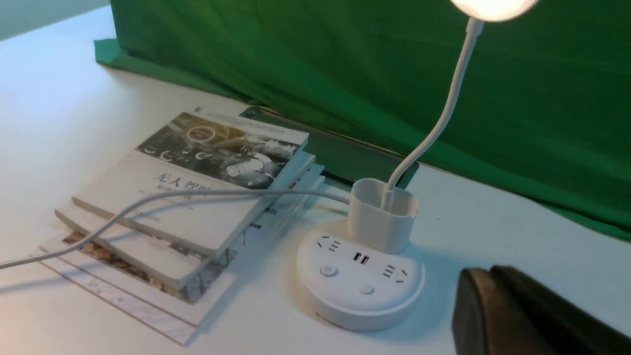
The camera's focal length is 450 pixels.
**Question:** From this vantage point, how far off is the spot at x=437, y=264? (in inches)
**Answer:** 20 inches

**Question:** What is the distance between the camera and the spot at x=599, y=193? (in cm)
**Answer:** 58 centimetres

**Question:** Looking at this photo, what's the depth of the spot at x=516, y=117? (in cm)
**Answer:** 58 centimetres

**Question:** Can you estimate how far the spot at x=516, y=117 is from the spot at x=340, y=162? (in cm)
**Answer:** 24 centimetres

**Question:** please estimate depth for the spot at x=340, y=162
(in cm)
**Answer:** 63 centimetres

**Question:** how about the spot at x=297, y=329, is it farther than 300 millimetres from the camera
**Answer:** yes

